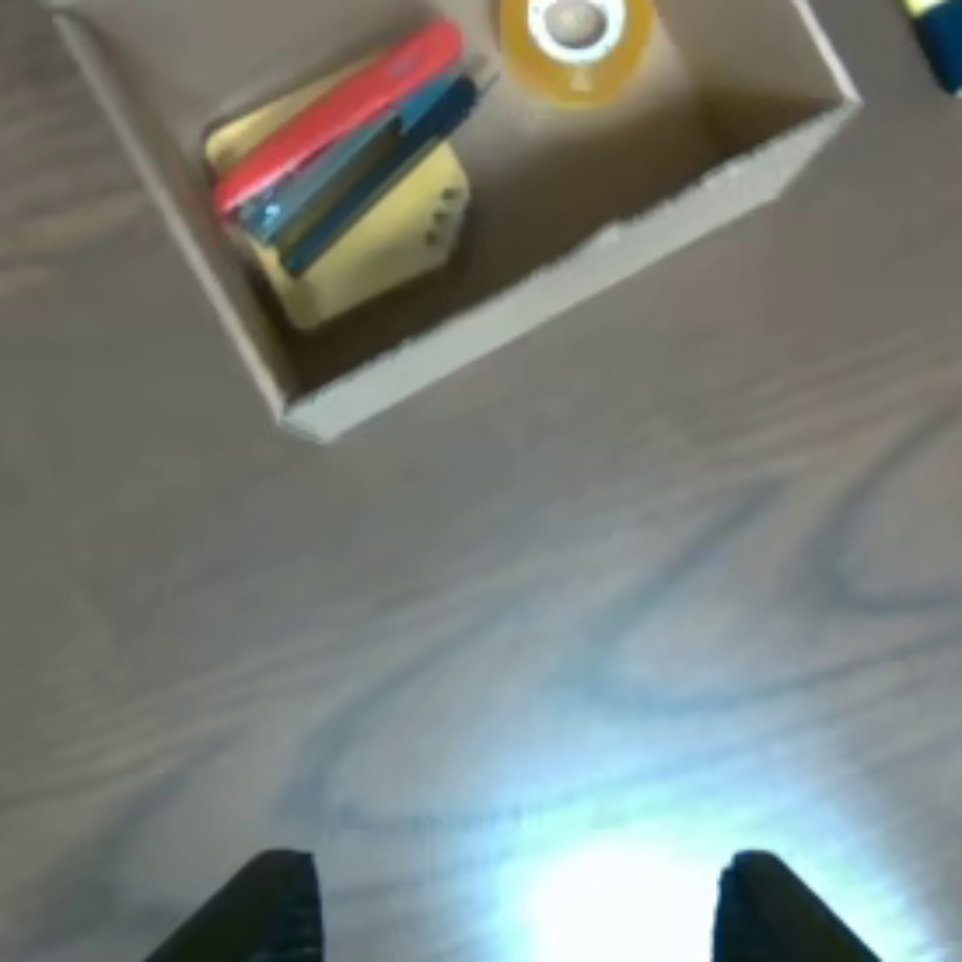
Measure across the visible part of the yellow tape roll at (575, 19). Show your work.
True size ≈ 5.7 cm
Endpoints: (498, 19), (652, 19)
Apparent size = 652 − 498 = 154 px
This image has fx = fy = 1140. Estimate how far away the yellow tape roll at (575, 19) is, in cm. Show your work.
Distance = focal length × true size ÷ apparent size = 1140 × 5.7 ÷ 154 = 42.2 cm
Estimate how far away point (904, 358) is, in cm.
42.6
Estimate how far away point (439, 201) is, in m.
0.406
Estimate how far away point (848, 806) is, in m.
0.423
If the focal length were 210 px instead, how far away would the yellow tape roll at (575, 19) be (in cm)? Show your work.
Distance = focal length × true size ÷ apparent size = 210 × 5.7 ÷ 154 = 7.8 cm
